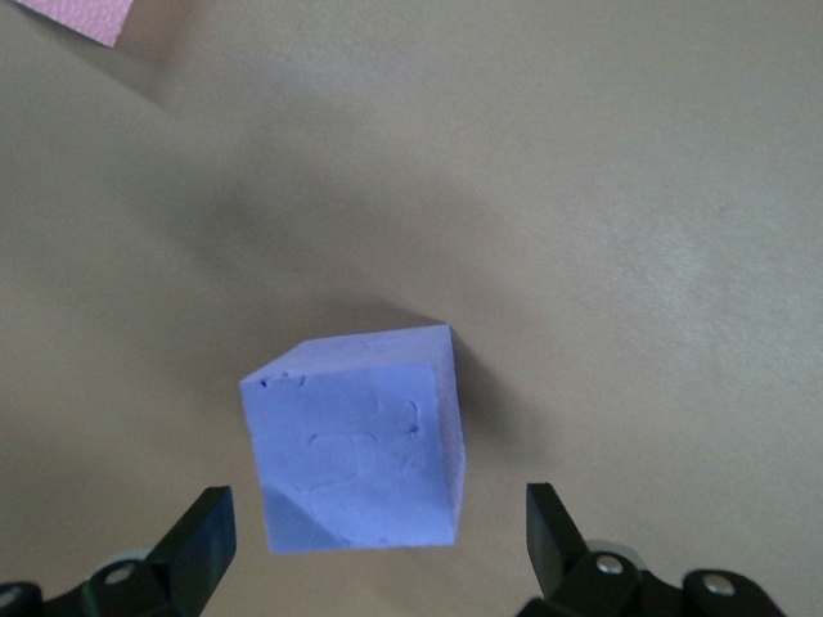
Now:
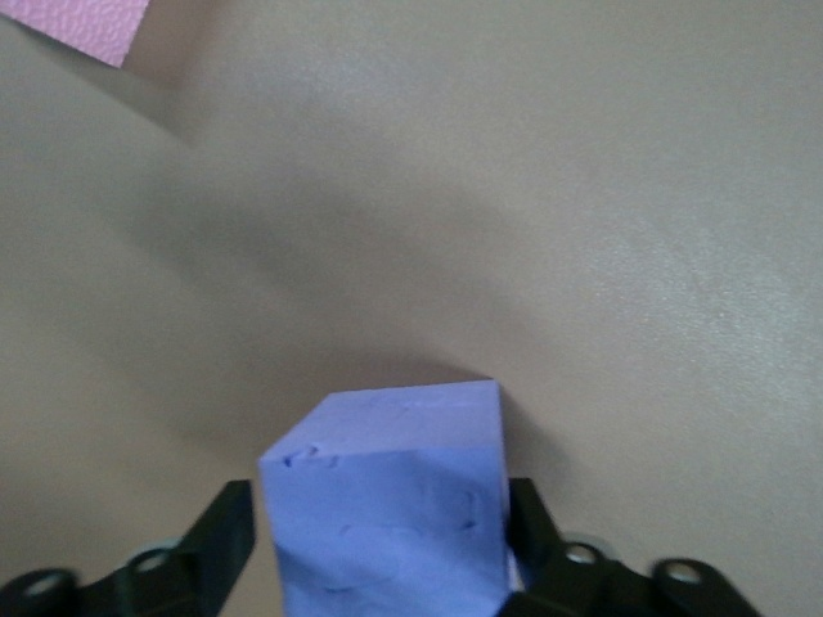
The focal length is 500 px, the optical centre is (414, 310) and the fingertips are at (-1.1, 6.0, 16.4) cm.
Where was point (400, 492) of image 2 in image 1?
[357, 404]
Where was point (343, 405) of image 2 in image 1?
[315, 346]
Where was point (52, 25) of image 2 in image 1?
[52, 8]
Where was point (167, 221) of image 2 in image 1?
[157, 187]
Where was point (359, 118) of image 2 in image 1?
[326, 95]
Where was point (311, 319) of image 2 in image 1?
[285, 273]
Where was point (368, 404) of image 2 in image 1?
[336, 344]
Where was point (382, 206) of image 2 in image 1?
[347, 173]
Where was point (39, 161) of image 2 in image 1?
[38, 131]
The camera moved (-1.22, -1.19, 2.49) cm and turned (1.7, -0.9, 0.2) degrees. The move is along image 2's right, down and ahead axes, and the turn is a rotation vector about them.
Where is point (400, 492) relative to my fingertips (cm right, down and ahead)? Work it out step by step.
Same point in image 1: (357, 404)
Lens distortion: small
Corrected for the turn = (357, 404) rotated by (-1.7, 0.9, -0.2) degrees = (365, 419)
Parallax in y = 419 - 492 = -73 px
Pixels from centre = 419 - 310 = 109 px
Depth = (focal length * move down - pixels from centre * move ahead) / parallax = (500 * (-1.19) - 109 * 2.49) / (-73) = (-595 - 271.41) / (-73) = -866.41 / (-73) = 11.9 cm
Right of the camera = (x - centre x) * depth / focal length = (400 - 414) * 11.9 / 500 = -0.3 cm
Down from the camera = (y - centre y) * depth / focal length = (492 - 310) * 11.9 / 500 = 4.3 cm
From the fingertips = (right, down, depth) - fingertips = (-0.3, 4.3, 11.9) - (-1.1, 6.0, 16.4) = (0.8, -1.7, -4.5) cm
Between the fingers? no
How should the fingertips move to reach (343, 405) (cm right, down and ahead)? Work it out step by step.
Same point in image 1: (315, 346)
Lens distortion: small
Corrected for the turn = (315, 346) rotated by (-1.7, 0.9, -0.2) degrees = (323, 361)
Parallax in y = 361 - 405 = -44 px
Pixels from centre = 361 - 310 = 51 px
Depth = (focal length * move down - pixels from centre * move ahead) / parallax = (500 * (-1.19) - 51 * 2.49) / (-44) = (-595 - 126.99) / (-44) = -721.99 / (-44) = 16.4 cm
Right of the camera = (x - centre x) * depth / focal length = (343 - 414) * 16.4 / 500 = -2.3 cm
Down from the camera = (y - centre y) * depth / focal length = (405 - 310) * 16.4 / 500 = 3.1 cm
From the fingertips = (right, down, depth) - fingertips = (-2.3, 3.1, 16.4) - (-1.1, 6.0, 16.4) = (-1.2, -2.9, 0.0) cm
Between the fingers? no
